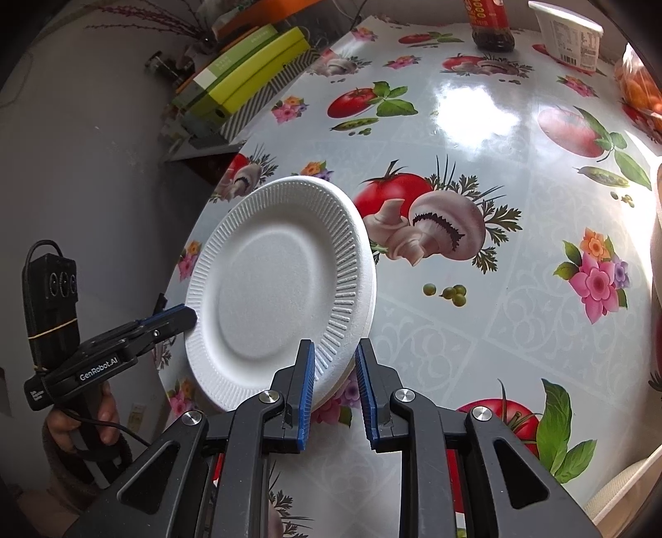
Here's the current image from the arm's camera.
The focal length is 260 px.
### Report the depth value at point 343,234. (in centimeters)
roughly 14.0 cm

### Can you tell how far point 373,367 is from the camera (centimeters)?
roughly 9.6 cm

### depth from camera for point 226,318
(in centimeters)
roughly 18.7 cm

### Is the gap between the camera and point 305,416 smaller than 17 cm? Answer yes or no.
yes

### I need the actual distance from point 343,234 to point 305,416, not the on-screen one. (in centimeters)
roughly 9.7 cm

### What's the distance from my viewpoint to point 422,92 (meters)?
roughly 0.205 m

